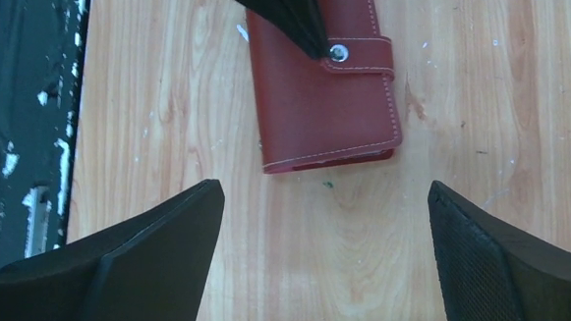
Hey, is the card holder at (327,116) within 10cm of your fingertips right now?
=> Yes
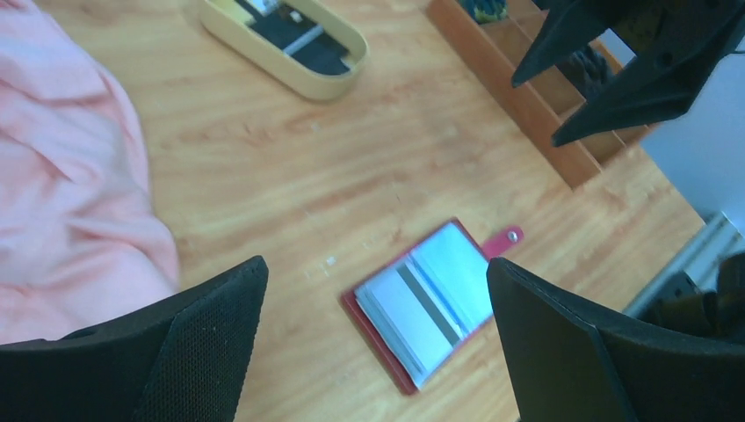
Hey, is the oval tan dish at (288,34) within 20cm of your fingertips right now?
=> No
